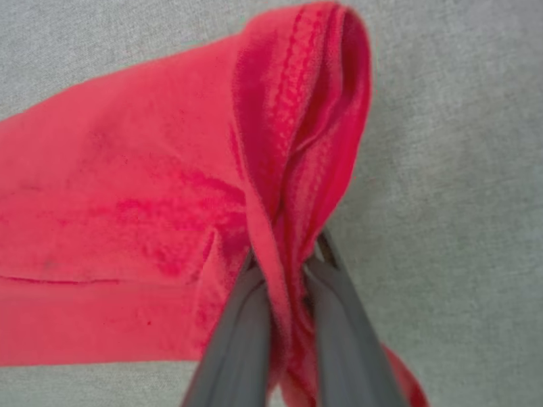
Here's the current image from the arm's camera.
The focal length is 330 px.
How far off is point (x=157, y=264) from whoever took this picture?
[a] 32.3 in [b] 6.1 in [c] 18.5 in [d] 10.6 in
b
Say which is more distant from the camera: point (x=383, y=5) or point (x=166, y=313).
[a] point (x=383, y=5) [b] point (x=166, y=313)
b
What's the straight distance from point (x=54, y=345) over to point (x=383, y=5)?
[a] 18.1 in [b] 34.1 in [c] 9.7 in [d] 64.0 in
c
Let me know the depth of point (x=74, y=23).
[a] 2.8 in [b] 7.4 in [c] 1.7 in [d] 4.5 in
b
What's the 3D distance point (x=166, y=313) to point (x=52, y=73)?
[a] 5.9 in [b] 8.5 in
a
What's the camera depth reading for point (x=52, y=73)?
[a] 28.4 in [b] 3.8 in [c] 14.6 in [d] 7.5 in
d
